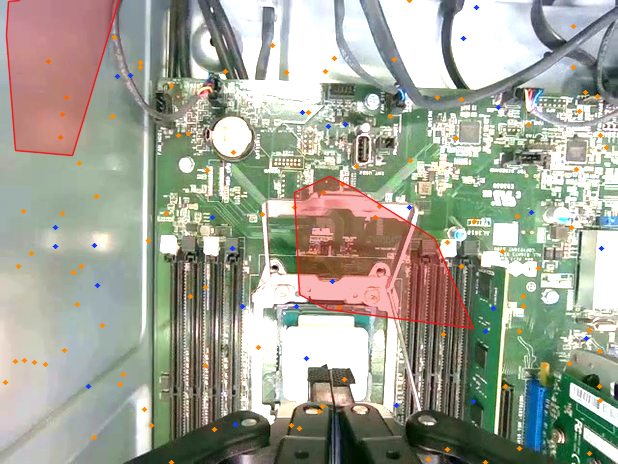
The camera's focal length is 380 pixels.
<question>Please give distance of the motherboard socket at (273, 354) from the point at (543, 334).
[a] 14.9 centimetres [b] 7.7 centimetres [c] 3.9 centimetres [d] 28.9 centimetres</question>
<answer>[a] 14.9 centimetres</answer>
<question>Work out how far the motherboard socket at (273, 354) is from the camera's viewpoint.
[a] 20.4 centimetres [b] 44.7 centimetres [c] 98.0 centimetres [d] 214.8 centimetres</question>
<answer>[a] 20.4 centimetres</answer>
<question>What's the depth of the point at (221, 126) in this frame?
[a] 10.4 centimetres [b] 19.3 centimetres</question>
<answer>[b] 19.3 centimetres</answer>
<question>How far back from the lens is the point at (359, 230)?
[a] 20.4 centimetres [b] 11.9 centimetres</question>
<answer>[a] 20.4 centimetres</answer>
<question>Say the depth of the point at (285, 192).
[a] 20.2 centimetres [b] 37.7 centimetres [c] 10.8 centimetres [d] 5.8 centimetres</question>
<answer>[a] 20.2 centimetres</answer>
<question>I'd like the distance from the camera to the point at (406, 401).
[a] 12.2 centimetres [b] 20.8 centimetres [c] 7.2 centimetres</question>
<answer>[b] 20.8 centimetres</answer>
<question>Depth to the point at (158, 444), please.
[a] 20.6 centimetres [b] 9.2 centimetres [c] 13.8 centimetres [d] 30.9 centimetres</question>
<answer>[a] 20.6 centimetres</answer>
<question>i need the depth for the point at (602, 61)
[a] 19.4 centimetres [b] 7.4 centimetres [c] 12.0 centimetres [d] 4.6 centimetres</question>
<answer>[a] 19.4 centimetres</answer>
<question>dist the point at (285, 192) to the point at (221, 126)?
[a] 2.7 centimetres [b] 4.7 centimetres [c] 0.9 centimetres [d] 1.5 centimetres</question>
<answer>[b] 4.7 centimetres</answer>
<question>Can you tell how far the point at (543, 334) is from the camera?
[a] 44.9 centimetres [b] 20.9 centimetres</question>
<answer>[b] 20.9 centimetres</answer>
